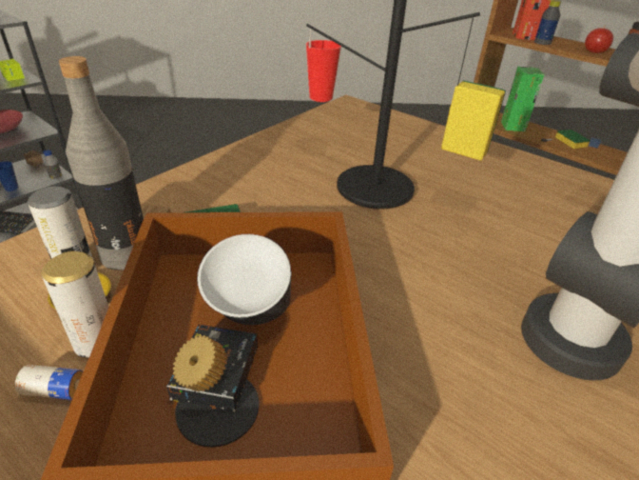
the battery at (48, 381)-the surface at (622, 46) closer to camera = the battery at (48, 381)
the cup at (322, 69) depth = 0.865 m
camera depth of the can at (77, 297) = 0.509 m
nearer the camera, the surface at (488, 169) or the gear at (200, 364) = the gear at (200, 364)
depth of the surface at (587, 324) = 0.559 m
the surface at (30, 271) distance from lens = 0.692 m
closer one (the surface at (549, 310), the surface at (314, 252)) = the surface at (549, 310)
